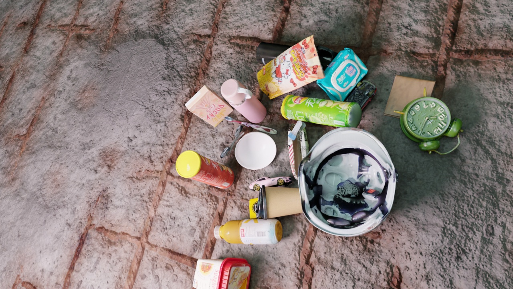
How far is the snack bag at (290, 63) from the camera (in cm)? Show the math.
Opposite edges: (258, 81), (318, 56)
Physical size parallel to the image plane: about 18.6 cm
Apparent size = sqrt((318 - 258)^2 + (81 - 56)^2) = 65 px
Focal length: about 370 px
Depth = focal length * physical size / apparent size = 370 * 18.6 / 65 = 105.9 cm
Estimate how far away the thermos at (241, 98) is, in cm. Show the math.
Opposite edges: (223, 83), (264, 118)
Physical size parallel to the image plane: about 15.5 cm
Apparent size = sqrt((264 - 223)^2 + (118 - 83)^2) = 54 px
Depth = focal length * physical size / apparent size = 370 * 15.5 / 54 = 106.2 cm
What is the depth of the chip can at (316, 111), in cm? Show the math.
Opposite edges: (280, 107), (361, 116)
Physical size parallel to the image plane: about 21.9 cm
Apparent size = sqrt((361 - 280)^2 + (116 - 107)^2) = 81 px
Depth = focal length * physical size / apparent size = 370 * 21.9 / 81 = 100.0 cm
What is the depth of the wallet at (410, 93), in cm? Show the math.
Opposite edges: (410, 77), (398, 117)
Physical size parallel to the image plane: about 11.0 cm
Apparent size = sqrt((410 - 398)^2 + (117 - 77)^2) = 42 px
Depth = focal length * physical size / apparent size = 370 * 11.0 / 42 = 96.9 cm
